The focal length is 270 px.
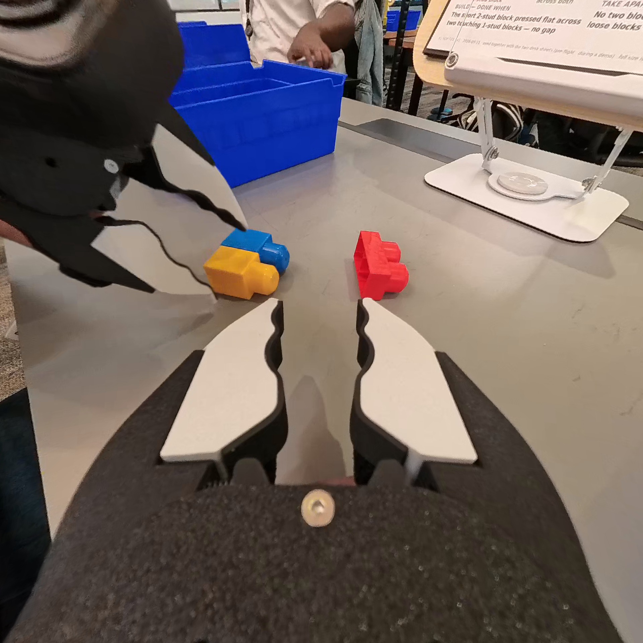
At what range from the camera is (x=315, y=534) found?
4.6 centimetres

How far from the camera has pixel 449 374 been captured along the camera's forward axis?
0.083 m

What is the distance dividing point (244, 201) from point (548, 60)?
0.340 m

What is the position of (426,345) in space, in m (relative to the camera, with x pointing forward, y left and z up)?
(0.095, -0.037, -0.009)

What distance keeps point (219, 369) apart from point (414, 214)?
0.337 m

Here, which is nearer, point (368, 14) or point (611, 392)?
point (611, 392)

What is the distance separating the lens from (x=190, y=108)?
292 millimetres

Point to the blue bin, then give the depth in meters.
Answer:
(257, 128), 0.357 meters

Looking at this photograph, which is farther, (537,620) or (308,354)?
(308,354)

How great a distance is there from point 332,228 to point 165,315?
20.3 cm

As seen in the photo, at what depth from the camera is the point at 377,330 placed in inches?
4.04

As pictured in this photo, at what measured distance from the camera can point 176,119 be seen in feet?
0.519

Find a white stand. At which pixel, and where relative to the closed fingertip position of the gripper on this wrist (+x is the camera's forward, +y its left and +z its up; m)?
[528,195], offset (0.214, -0.276, 0.158)

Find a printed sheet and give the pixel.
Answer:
(543, 31)

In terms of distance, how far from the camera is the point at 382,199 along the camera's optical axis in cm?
37.0

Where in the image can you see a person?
(295, 31)

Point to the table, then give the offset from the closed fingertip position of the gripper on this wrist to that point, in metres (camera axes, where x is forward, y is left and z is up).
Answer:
[487,330], offset (0.080, -0.138, -0.017)

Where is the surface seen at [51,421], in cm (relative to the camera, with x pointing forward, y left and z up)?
(17.6, 17.7, -6.5)

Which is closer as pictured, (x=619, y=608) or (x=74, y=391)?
(x=619, y=608)

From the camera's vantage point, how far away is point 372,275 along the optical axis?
0.730 feet

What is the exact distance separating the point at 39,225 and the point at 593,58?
1.343 ft

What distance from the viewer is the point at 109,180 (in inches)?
5.24
